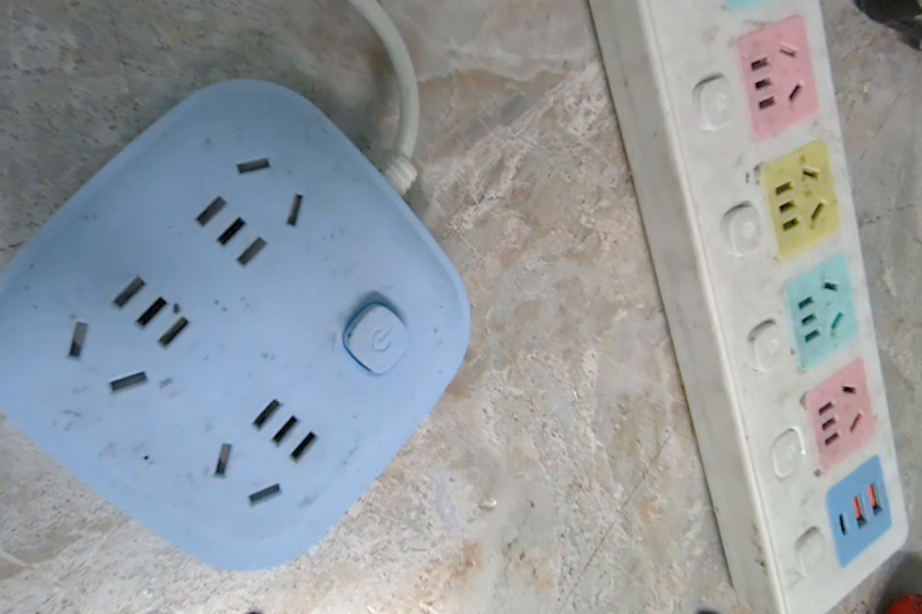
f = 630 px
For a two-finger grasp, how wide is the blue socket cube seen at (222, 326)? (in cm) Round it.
10 cm

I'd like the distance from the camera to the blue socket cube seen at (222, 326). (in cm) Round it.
15 cm

